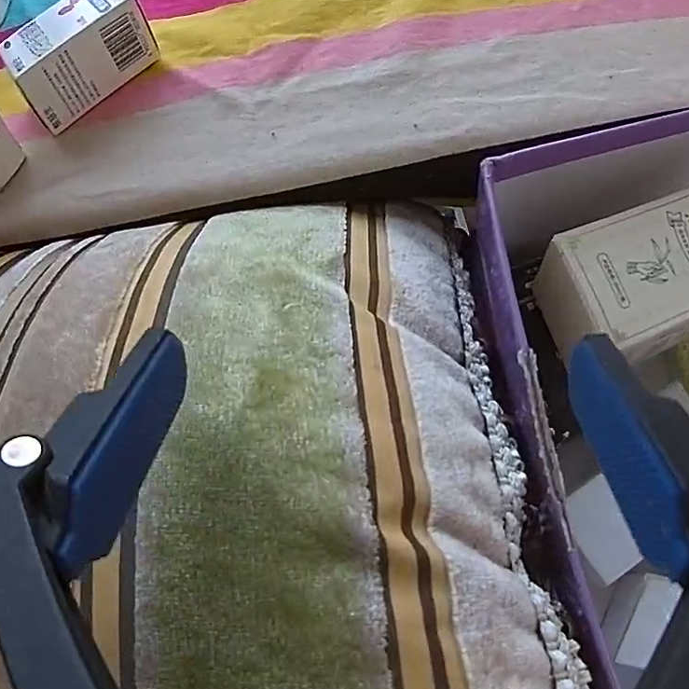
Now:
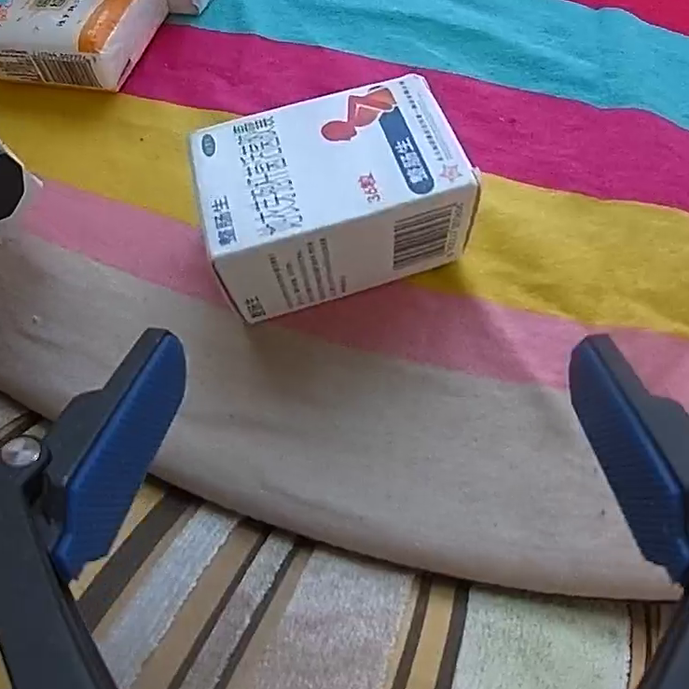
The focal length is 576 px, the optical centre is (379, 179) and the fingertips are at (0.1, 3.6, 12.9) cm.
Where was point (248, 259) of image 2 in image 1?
[33, 75]
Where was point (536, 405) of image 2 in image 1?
[216, 100]
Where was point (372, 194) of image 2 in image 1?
[82, 22]
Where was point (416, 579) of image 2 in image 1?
[172, 219]
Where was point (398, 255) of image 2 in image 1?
[116, 58]
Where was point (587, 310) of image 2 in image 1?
[241, 50]
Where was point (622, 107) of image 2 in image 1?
out of view
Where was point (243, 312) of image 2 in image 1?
[50, 127]
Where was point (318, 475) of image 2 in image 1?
[103, 181]
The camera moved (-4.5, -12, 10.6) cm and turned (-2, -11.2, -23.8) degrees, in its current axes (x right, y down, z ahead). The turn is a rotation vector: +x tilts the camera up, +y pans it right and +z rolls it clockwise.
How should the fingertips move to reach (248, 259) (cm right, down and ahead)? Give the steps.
Same point in image 1: (33, 75)
Lens distortion: too large to triangulate
Depth by eye ≈ 12.9 cm
Right of the camera = (x − centre x) × depth / focal length = (248 − 379) × 12.9 / 576 = -2.9 cm
Down from the camera = (y − centre y) × depth / focal length = (259 − 179) × 12.9 / 576 = 1.8 cm
Offset = (right, down, depth) − fingertips = (-2.9, 1.8, 12.9) − (0.1, 3.6, 12.9) = (-3.0, -1.8, 0.0) cm
Is that point where the fingertips would close? maybe
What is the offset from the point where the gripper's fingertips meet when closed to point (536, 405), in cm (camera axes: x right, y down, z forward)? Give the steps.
Same point in image 1: (216, 100)
Lens distortion: too large to triangulate
Depth by eye ≈ 14.2 cm
Right of the camera ≈ 4.2 cm
Down from the camera ≈ 6.1 cm
Offset = (right, down, depth) − fingertips = (4.2, 6.1, 14.2) − (0.1, 3.6, 12.9) = (4.1, 2.5, 1.3) cm
Is that point where the fingertips would close? no
